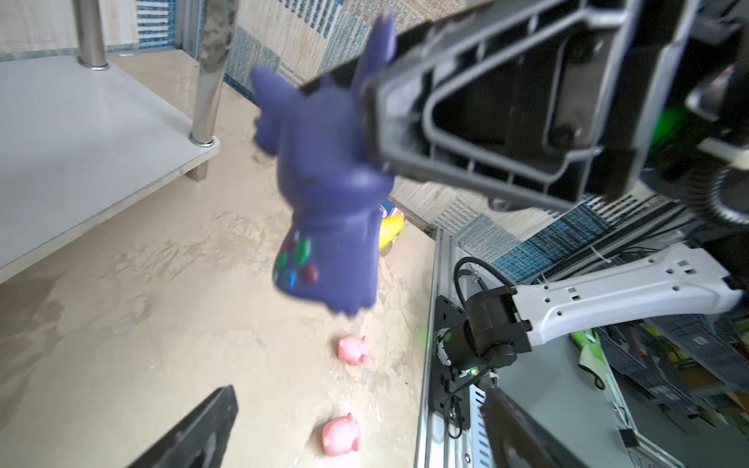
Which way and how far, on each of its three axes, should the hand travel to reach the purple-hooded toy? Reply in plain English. Roughly 0.6 cm to the left, 6.7 cm up and 0.1 cm forward.
